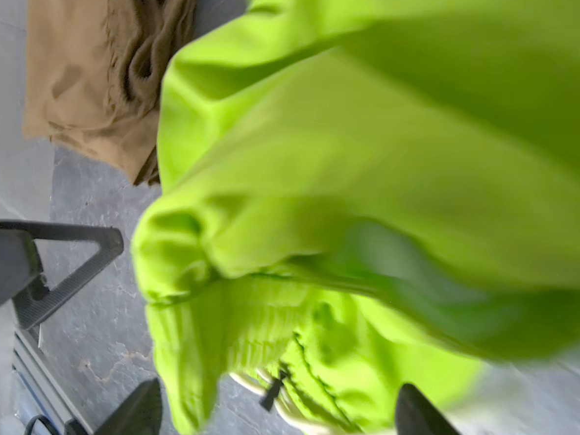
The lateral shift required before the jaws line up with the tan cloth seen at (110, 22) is 5.9 inches left.
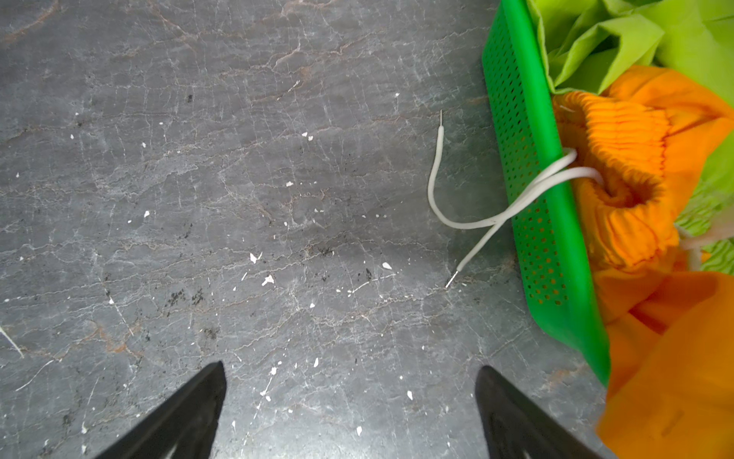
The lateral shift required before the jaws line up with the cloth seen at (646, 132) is 6.5 inches right.
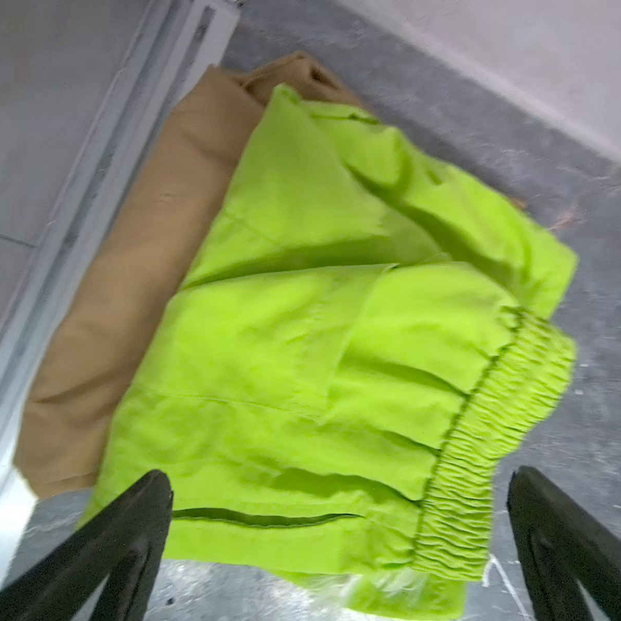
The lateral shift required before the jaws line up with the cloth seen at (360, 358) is 0.6 inches right.
